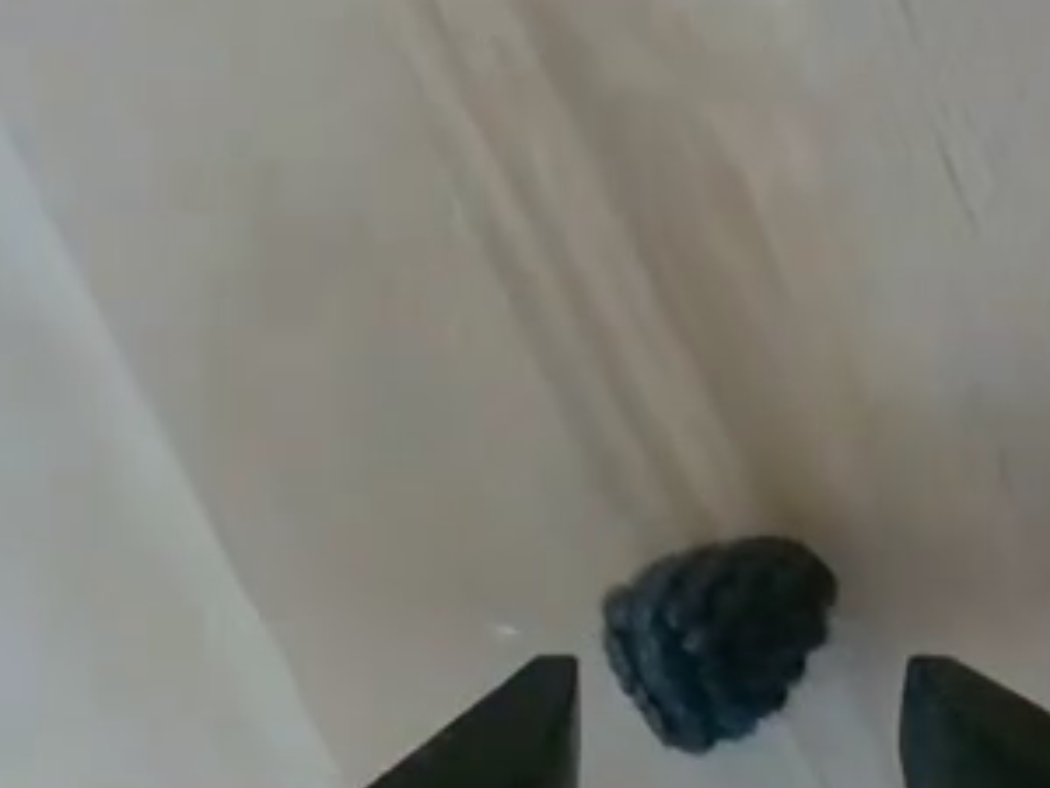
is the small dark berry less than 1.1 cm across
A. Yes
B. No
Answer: B
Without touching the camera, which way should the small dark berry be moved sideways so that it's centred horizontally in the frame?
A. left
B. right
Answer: A
